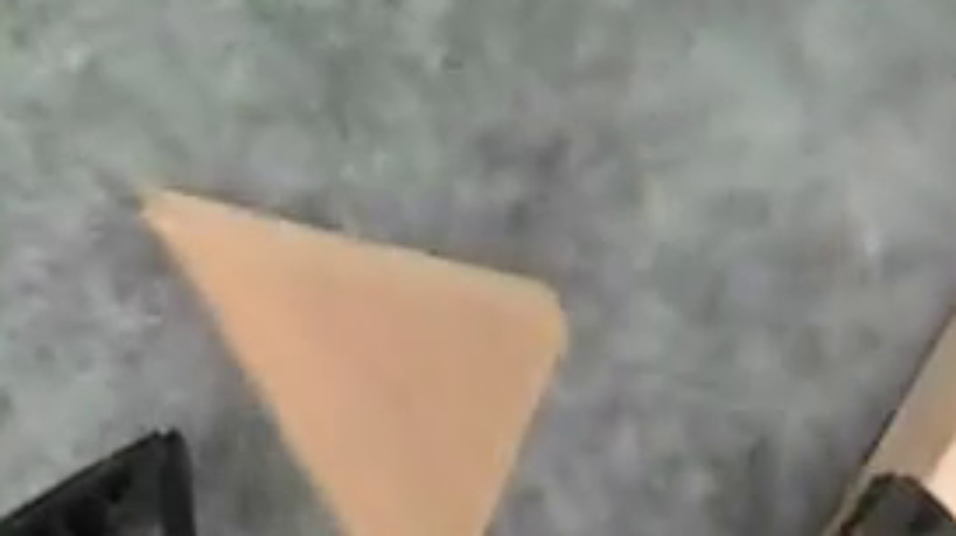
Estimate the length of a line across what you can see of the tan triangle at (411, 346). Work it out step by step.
Actual size ≈ 2.6 cm
Edges: (280, 428), (524, 276)
Size in the image = √((524 - 280)² + (428 - 276)²) = 287 px
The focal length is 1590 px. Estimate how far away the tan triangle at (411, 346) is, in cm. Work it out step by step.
Distance = focal length × actual size / size in the image = 1590 × 2.6 / 287 = 14.4 cm
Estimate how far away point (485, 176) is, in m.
0.138
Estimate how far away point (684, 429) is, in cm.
15.1
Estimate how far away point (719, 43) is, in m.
0.136
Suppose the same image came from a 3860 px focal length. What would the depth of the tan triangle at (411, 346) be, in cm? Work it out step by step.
Distance = focal length × actual size / size in the image = 3860 × 2.6 / 287 = 35.0 cm
